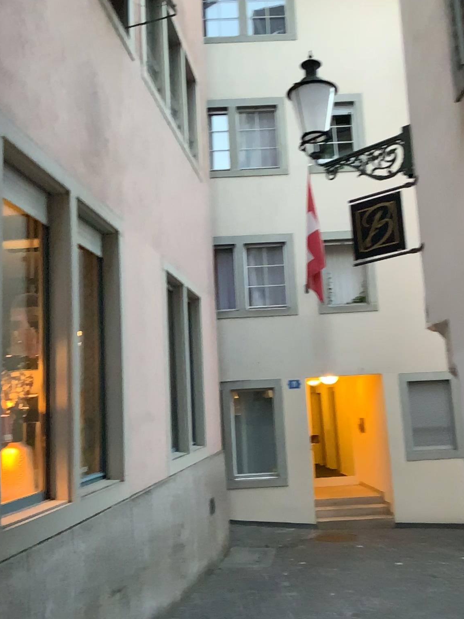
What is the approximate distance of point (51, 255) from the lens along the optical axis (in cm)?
434

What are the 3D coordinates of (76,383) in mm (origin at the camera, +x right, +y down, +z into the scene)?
(-1032, 491, 4348)

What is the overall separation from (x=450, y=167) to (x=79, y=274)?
264 centimetres

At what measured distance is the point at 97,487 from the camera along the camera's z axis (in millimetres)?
4631

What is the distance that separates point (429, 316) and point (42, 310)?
2.79m

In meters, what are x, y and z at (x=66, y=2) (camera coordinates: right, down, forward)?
(-1.18, -2.20, 4.67)

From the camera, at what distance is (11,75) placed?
11.9 ft

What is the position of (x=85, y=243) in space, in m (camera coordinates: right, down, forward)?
(-1.07, -0.48, 4.77)

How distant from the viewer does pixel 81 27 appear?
4.96m

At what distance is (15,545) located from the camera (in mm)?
3303

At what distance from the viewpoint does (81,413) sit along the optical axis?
180 inches

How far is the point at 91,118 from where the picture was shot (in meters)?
4.93

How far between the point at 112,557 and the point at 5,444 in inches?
47.4

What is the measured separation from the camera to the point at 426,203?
4.70 meters

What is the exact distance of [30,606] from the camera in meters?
3.40
